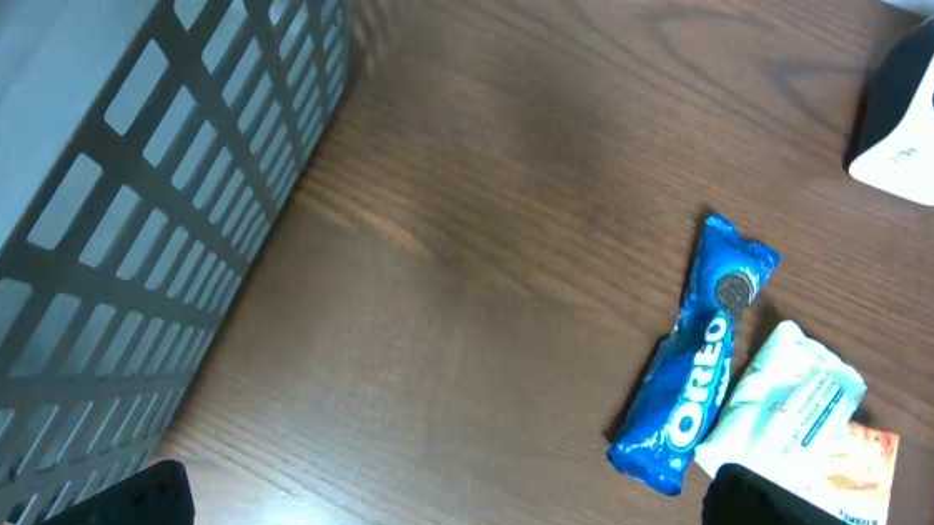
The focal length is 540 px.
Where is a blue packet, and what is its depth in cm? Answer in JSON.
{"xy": [680, 399], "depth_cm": 34.1}
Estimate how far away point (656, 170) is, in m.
0.408
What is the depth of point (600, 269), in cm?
39.3
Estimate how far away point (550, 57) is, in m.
0.418
